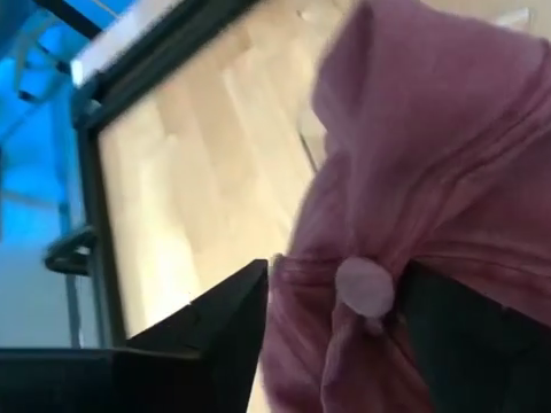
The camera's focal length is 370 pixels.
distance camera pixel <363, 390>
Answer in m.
about 0.12 m

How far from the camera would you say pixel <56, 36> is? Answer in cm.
about 282 cm

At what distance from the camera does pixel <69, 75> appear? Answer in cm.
about 256 cm

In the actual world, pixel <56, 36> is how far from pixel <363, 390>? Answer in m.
about 3.41 m

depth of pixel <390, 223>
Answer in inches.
about 4 in

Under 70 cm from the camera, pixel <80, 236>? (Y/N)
Y

